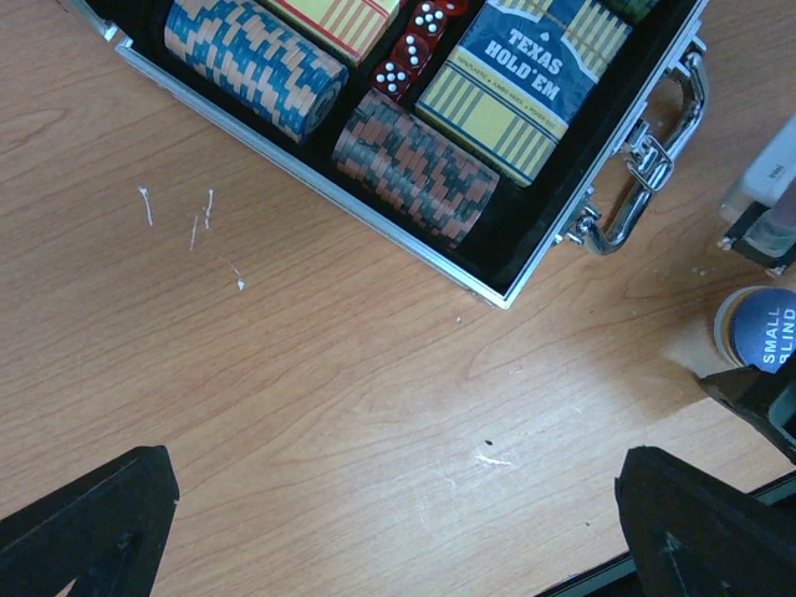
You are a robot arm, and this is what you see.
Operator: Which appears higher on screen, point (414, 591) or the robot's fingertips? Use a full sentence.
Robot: In the photo, the robot's fingertips appear higher than point (414, 591).
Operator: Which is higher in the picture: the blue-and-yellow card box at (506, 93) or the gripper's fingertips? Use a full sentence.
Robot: The blue-and-yellow card box at (506, 93) is higher in the picture.
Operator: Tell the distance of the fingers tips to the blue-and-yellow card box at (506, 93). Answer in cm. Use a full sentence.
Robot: Measured at the fingertips, my distance to the blue-and-yellow card box at (506, 93) is 19.0cm.
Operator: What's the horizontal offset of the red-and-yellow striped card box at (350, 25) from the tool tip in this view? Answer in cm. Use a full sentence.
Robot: Centering the tool tip on the red-and-yellow striped card box at (350, 25) calls for a sideways translation of 2.1cm to the left.
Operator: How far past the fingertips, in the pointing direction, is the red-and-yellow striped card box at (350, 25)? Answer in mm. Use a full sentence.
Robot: Along where the gripper points, the separation between its tips and the red-and-yellow striped card box at (350, 25) is 178mm.
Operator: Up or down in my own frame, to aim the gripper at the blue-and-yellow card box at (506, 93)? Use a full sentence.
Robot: To aim directly at the blue-and-yellow card box at (506, 93), the end effector must shift, in its own frame, up.
